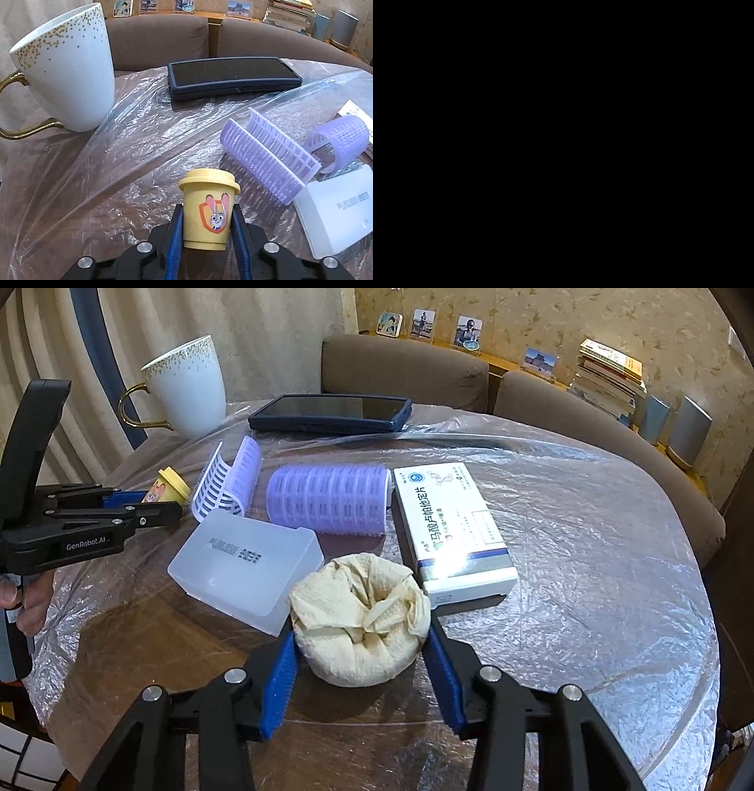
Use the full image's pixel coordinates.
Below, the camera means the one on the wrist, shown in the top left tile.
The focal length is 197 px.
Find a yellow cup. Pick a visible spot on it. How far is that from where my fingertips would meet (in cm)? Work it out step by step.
Where the fingertips would meet: pixel (206, 215), depth ≈ 13.1 cm
Yellow cup: pixel (207, 209), depth ≈ 10.2 cm
Forward = object depth − fingertip depth = 10.2 − 13.1 = -2.9 cm
Right of the fingertips ≈ 0.1 cm
Down from the fingertips ≈ -1.0 cm
Straight-line distance = √(forward² + right² + down²) = √((-2.9)² + 0.1² + (-1.0)²) = 3.1 cm
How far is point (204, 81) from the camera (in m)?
0.194
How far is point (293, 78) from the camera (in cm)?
20.7
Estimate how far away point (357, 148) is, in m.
0.140
